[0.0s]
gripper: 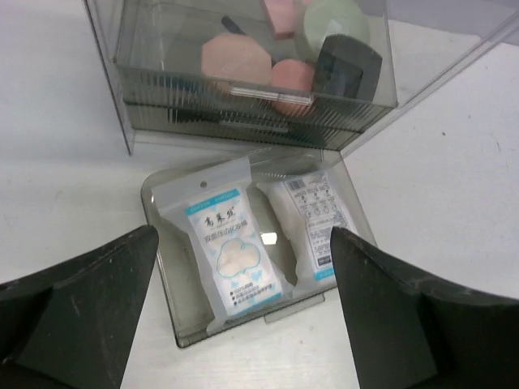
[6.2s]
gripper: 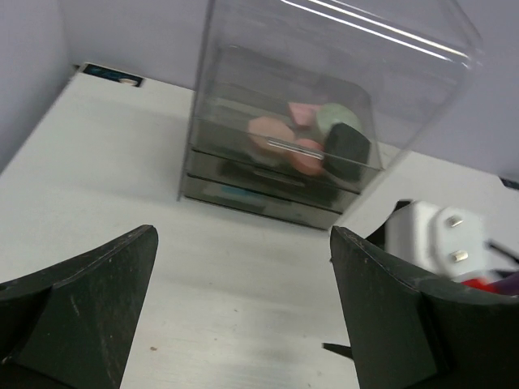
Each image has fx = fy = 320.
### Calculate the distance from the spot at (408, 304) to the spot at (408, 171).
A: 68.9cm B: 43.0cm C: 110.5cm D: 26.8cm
A

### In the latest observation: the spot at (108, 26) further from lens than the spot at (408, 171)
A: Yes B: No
B

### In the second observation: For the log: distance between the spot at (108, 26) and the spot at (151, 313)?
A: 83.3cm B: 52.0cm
B

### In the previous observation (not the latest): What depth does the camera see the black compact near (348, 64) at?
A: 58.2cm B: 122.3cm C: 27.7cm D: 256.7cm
C

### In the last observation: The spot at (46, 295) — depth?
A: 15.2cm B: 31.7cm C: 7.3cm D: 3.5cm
C

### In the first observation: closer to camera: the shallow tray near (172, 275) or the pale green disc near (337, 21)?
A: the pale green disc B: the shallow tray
A

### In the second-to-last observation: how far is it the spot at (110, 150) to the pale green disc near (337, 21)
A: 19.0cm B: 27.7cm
B

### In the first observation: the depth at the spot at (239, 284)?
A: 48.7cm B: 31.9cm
B

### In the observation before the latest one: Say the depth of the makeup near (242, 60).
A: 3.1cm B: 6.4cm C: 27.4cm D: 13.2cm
C

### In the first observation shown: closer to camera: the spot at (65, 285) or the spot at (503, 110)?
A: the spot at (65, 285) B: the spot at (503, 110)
A

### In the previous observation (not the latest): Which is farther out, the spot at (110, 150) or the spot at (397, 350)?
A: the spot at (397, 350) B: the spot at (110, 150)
B

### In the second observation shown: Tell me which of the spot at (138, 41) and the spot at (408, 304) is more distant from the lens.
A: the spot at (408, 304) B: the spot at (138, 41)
B

